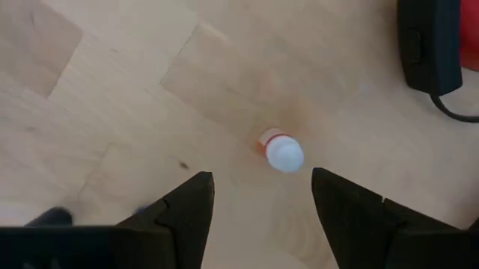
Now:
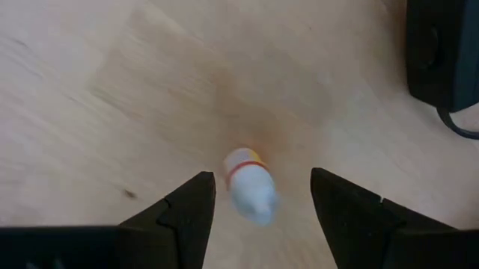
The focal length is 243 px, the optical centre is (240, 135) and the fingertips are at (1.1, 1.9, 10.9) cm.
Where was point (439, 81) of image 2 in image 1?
[426, 72]
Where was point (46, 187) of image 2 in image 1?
[121, 160]
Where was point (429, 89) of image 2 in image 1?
[420, 79]
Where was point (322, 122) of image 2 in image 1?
[336, 109]
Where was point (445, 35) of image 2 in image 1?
[426, 35]
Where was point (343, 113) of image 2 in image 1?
[353, 102]
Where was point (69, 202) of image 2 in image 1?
[137, 171]
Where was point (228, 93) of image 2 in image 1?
[262, 87]
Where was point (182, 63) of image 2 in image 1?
[229, 64]
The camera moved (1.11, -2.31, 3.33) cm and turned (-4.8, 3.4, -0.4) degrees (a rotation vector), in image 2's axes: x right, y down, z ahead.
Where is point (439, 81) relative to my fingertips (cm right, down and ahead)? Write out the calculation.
Same point in image 1: (426, 72)
Lens distortion: small
Corrected for the turn = (426, 72) rotated by (4.8, -3.4, 0.4) degrees = (409, 54)
Disparity in x = 409 - 439 = -30 px
Pixels from centre = 409 - 240 = 169 px
Depth = (focal length × move right - pixels from centre × move ahead) / disparity = (243 × 1.11 - 169 × 3.33) / (-30) = (269.73 - 562.77) / (-30) = -293.04 / (-30) = 9.8 cm
Right of the camera = (x - centre x) × depth / focal length = (439 - 240) × 9.8 / 243 = 8.0 cm
Down from the camera = (y - centre y) × depth / focal length = (81 - 135) × 9.8 / 243 = -2.2 cm
Offset = (right, down, depth) - fingertips = (8.0, -2.2, 9.8) - (1.1, 1.9, 10.9) = (6.9, -4.1, -1.1) cm
Would the fingertips close on that exact spot? no
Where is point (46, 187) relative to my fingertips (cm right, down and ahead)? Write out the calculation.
Same point in image 1: (121, 160)
Lens distortion: small
Corrected for the turn = (121, 160) rotated by (4.8, -3.4, 0.4) degrees = (103, 139)
Disparity in x = 103 - 46 = 57 px
Pixels from centre = 103 - 240 = -137 px
Depth = (focal length × move right - pixels from centre × move ahead) / disparity = (243 × 1.11 - (-137) × 3.33) / 57 = (269.73 - (-456.21)) / 57 = 725.94 / 57 = 12.7 cm
Right of the camera ≈ -10.3 cm
Down from the camera ≈ 2.8 cm
Offset = (right, down, depth) - fingertips = (-10.3, 2.8, 12.7) - (1.1, 1.9, 10.9) = (-11.4, 0.9, 1.8) cm
Would the fingertips close on that exact spot? no
